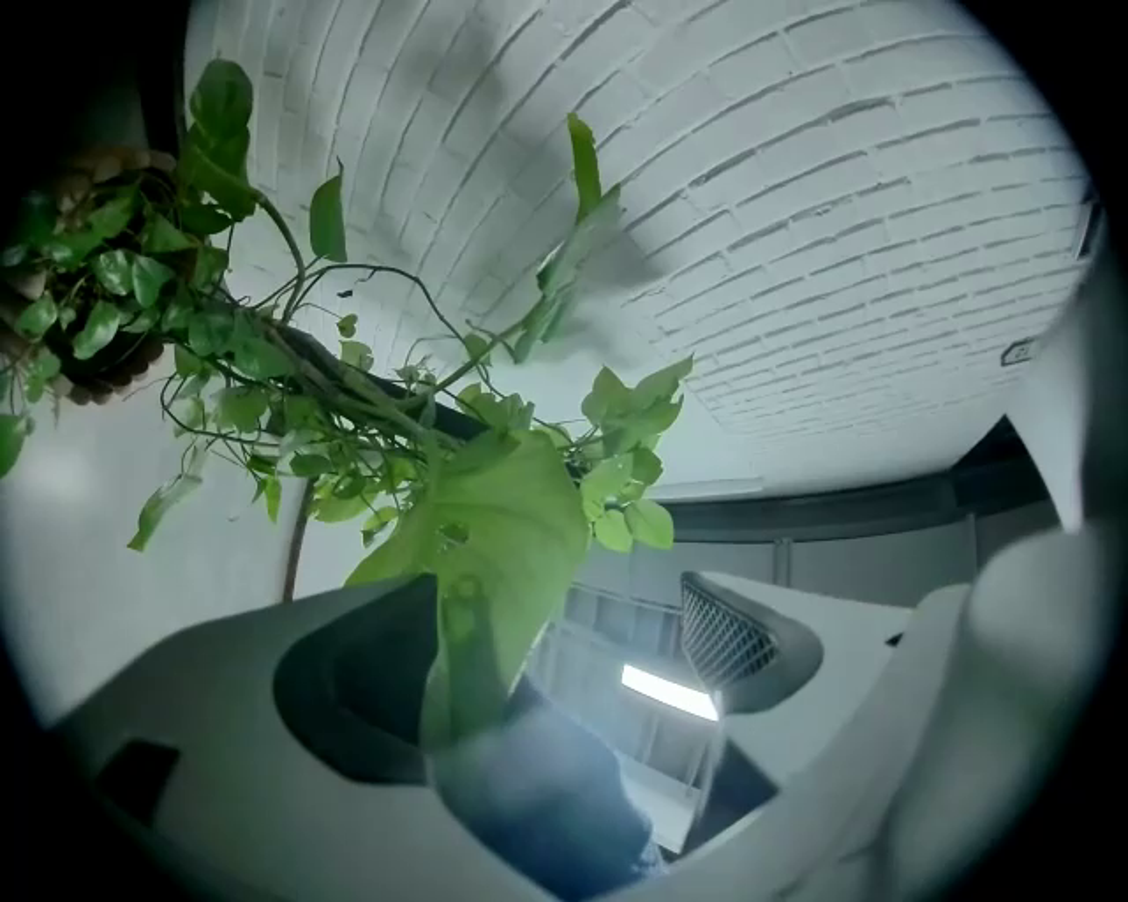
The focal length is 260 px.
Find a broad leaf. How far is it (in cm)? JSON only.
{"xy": [647, 522], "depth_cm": 69.2}
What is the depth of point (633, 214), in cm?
35.7
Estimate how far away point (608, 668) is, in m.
2.42
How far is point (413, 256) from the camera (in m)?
0.48
